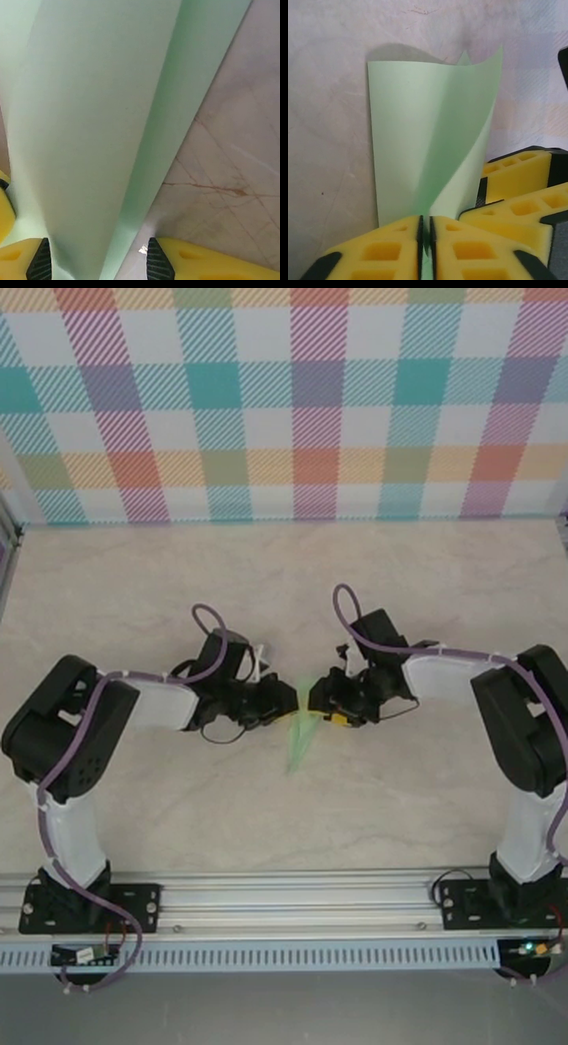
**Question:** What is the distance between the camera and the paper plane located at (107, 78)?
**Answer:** Approx. 76 mm

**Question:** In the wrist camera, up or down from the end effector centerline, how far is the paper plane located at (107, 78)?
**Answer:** 50 mm up

